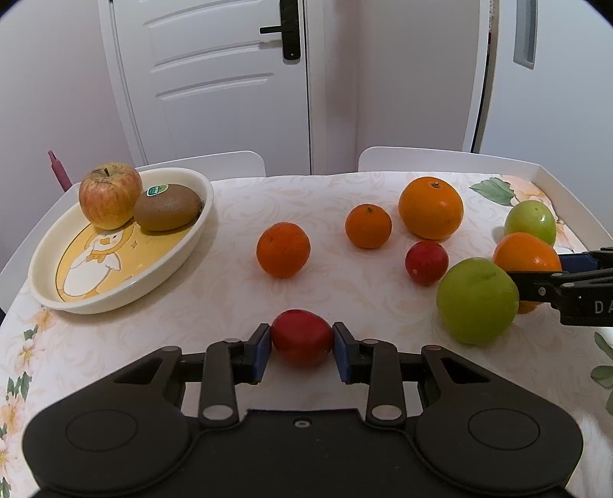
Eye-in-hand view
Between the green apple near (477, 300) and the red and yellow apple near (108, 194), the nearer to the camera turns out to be the green apple.
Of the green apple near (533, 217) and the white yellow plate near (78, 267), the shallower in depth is the green apple.
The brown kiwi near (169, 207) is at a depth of 222 millimetres.
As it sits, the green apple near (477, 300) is 48 millimetres tall.
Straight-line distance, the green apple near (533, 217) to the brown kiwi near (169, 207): 313 millimetres.
